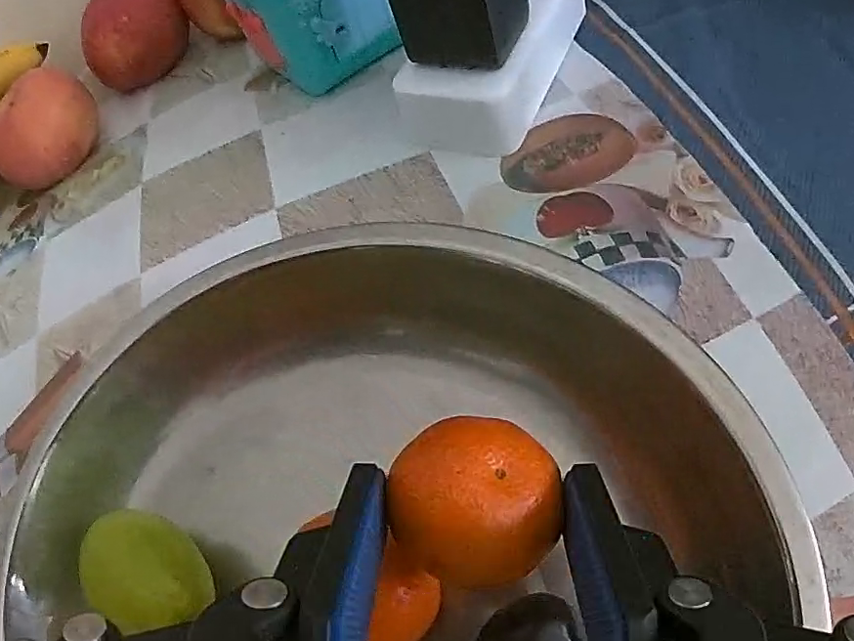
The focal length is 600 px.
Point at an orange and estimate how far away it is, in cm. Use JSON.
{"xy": [473, 495], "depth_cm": 11.2}
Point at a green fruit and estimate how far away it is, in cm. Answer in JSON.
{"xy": [142, 571], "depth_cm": 13.2}
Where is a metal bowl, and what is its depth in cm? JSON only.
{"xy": [229, 412], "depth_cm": 18.5}
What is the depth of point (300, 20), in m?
0.23
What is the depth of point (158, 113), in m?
0.29
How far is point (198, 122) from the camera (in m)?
0.28
